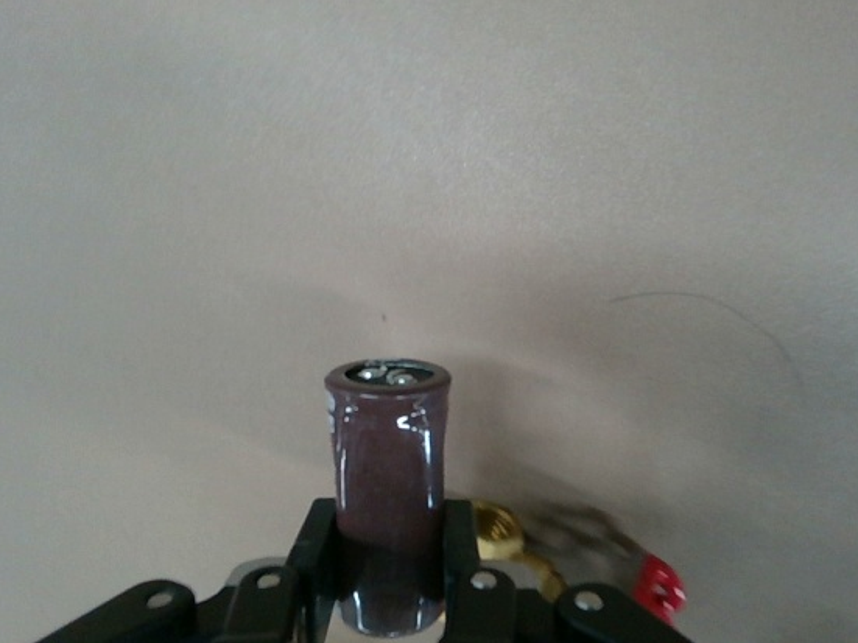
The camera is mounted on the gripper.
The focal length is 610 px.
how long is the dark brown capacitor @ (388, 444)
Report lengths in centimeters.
6.6 cm
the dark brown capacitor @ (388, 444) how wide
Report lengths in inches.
1.0 in
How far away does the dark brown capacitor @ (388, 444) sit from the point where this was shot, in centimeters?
13.4 cm
